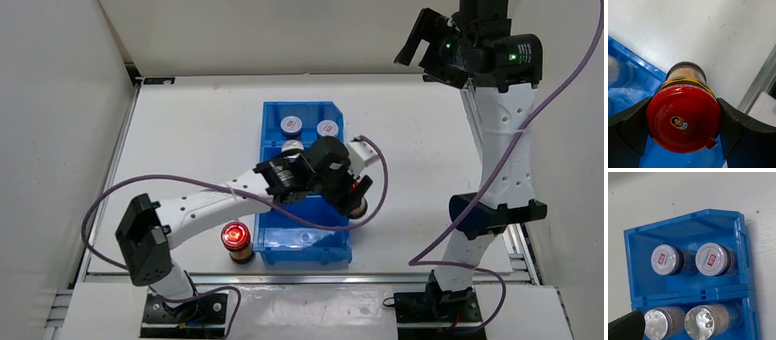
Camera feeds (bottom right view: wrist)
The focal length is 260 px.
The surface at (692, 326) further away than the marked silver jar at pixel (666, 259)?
no

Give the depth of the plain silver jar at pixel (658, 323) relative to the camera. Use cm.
46.7

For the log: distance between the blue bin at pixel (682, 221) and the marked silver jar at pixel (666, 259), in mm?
83

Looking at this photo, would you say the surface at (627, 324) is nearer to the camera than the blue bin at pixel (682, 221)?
yes

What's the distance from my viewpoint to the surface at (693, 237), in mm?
620

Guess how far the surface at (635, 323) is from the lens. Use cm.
14.1

